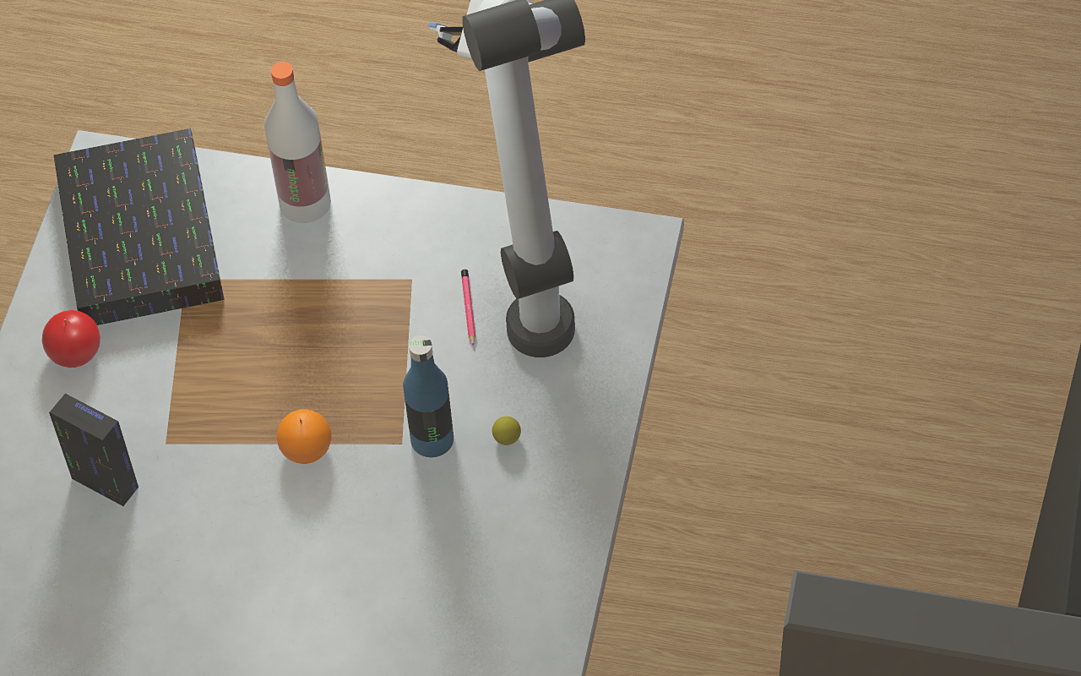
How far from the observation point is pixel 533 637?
11.455 ft

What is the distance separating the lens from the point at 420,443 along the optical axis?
11.905 ft

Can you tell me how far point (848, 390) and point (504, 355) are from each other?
915mm

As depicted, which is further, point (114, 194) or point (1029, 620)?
point (114, 194)

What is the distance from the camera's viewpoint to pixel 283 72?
11.997 ft

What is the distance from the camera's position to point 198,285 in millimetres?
3770

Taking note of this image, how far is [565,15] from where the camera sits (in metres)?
3.50

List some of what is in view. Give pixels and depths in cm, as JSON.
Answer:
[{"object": "pencil", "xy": [468, 305], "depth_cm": 378.2}]

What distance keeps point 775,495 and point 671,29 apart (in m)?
1.01

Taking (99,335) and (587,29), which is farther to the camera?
(587,29)

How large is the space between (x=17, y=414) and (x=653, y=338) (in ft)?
2.94

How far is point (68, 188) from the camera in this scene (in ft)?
12.71

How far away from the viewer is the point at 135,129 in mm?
4827

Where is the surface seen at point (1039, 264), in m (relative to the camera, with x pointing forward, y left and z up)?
(4.592, -0.860, 0.128)

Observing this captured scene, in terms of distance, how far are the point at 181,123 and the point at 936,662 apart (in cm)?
253.1

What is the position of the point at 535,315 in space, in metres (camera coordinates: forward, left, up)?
(3.686, 0.008, 0.031)

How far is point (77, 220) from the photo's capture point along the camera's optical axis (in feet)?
12.60
